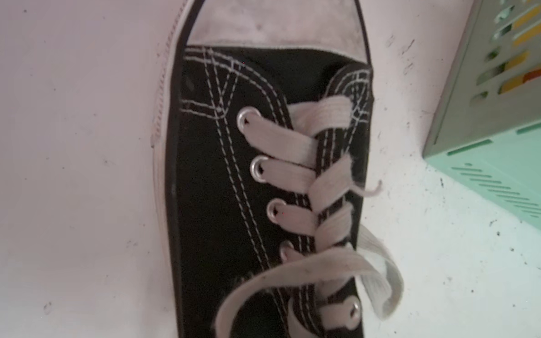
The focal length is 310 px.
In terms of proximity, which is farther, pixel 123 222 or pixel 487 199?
pixel 487 199

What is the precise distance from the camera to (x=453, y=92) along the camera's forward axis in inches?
6.70

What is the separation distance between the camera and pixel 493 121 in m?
0.13

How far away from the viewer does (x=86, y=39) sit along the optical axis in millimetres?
142

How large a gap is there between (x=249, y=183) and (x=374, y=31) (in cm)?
11.9

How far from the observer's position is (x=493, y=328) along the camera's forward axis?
163 millimetres

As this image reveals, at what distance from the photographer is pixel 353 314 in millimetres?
92

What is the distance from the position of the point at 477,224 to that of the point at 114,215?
0.19 m

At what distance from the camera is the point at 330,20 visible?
119 millimetres

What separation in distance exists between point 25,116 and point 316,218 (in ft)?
0.42

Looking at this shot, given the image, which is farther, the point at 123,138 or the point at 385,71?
the point at 385,71

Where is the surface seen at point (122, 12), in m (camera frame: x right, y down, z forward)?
(-0.068, -0.067, 0.148)

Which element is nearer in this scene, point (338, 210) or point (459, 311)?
point (338, 210)

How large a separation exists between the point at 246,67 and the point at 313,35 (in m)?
0.03

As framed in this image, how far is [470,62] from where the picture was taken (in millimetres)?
169

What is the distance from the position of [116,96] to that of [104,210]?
4.8 cm

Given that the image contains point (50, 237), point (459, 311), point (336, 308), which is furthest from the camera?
point (459, 311)

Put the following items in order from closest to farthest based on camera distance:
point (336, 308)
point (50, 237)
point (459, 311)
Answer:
point (336, 308) → point (50, 237) → point (459, 311)

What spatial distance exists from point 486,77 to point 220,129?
131 millimetres

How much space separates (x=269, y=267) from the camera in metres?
0.11

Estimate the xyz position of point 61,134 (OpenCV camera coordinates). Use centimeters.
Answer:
(-8.9, -1.3, 13.3)

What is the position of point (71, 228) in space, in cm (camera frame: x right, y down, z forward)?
(-8.4, 2.4, 12.7)

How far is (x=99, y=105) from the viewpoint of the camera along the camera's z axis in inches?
5.43
